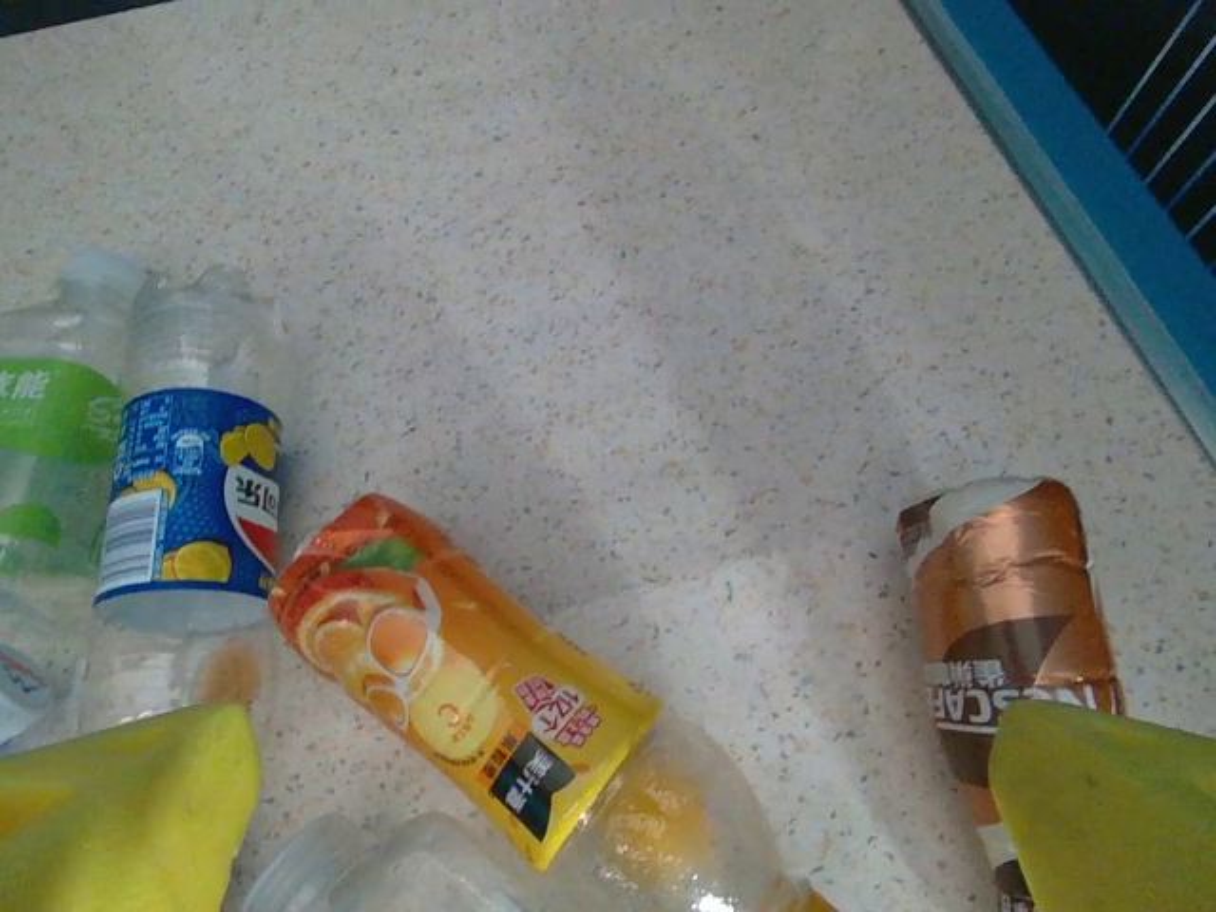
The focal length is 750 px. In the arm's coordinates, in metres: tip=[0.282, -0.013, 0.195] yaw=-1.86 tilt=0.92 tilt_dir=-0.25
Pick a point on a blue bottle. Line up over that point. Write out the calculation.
Blue bottle: pixel (187, 504)
Spot straight below the gripper: (645, 788)
Offset right in the picture ≈ -0.155 m
Offset up in the picture ≈ 0.090 m
Picture right, in the arm's axes = (cos(yaw), sin(yaw)) = (cos(-1.86), sin(-1.86)) = (-0.285, -0.958)
Picture up, in the arm's axes = (-sin(yaw), cos(yaw)) = (0.958, -0.285)
Move = offset right * picture right + offset up * picture up = -0.155 * (-0.285, -0.958) + 0.090 * (0.958, -0.285) = (0.130, 0.123) m
Goal = tip + move = (0.282, -0.013) + (0.130, 0.123) = (0.412, 0.110) m
Length of the move = sqrt(0.130^2 + 0.123^2) = 0.179 m
Lined up before moving (within 0.02 m)? 0.179 >= 0.02, so no
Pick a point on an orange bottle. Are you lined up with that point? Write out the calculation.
Orange bottle: pixel (456, 694)
Spot straight below the gripper: (645, 788)
Offset right in the picture ≈ -0.055 m
Offset up in the picture ≈ 0.026 m
Picture right, in the arm's axes = (cos(yaw), sin(yaw)) = (cos(-1.86), sin(-1.86)) = (-0.285, -0.958)
Picture up, in the arm's axes = (-sin(yaw), cos(yaw)) = (0.958, -0.285)
Move = offset right * picture right + offset up * picture up = -0.055 * (-0.285, -0.958) + 0.026 * (0.958, -0.285) = (0.041, 0.045) m
Goal = tip + move = (0.282, -0.013) + (0.041, 0.045) = (0.323, 0.032) m
Length of the move = sqrt(0.041^2 + 0.045^2) = 0.061 m
Lined up (within 0.02 m)? 0.061 >= 0.02, so no
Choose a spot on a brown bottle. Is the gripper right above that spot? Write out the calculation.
Brown bottle: pixel (1007, 637)
Spot straight below the gripper: (645, 788)
Offset right in the picture ≈ 0.108 m
Offset up in the picture ≈ 0.040 m
Picture right, in the arm's axes = (cos(yaw), sin(yaw)) = (cos(-1.86), sin(-1.86)) = (-0.285, -0.958)
Picture up, in the arm's axes = (-sin(yaw), cos(yaw)) = (0.958, -0.285)
Move = offset right * picture right + offset up * picture up = 0.108 * (-0.285, -0.958) + 0.040 * (0.958, -0.285) = (0.008, -0.115) m
Goal = tip + move = (0.282, -0.013) + (0.008, -0.115) = (0.290, -0.128) m
Length of the move = sqrt(0.008^2 + (-0.115)^2) = 0.115 m
Lined up (within 0.02 m)? 0.115 >= 0.02, so no
